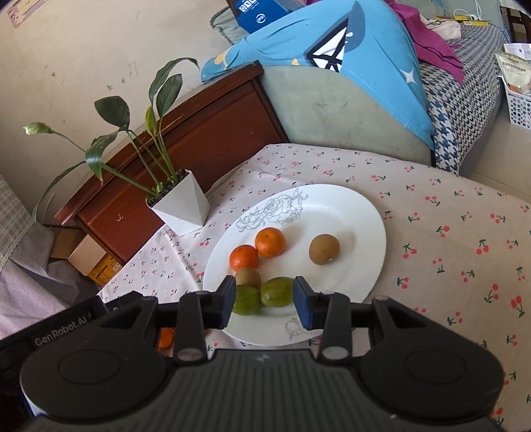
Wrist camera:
**Question:** Suppose the white planter stays put and the small orange located at (x=269, y=242) is blown toward it. Would the small orange located at (x=269, y=242) drift to the right in the photo?
[1] no
[2] yes
**Answer:** [1]

**Question:** Sweeping a vertical line from the image's left edge toward its right, would it reach the green fruit located at (x=277, y=291) before the white planter?
[1] yes
[2] no
**Answer:** [2]

**Question:** Which of the white planter or the small orange located at (x=269, y=242) would leave more free room in a box after being packed?
[1] the small orange
[2] the white planter
**Answer:** [1]

**Question:** Pulled directly away from the camera, would the green fruit located at (x=277, y=291) lead the way ahead of the white planter?
[1] yes
[2] no
**Answer:** [2]

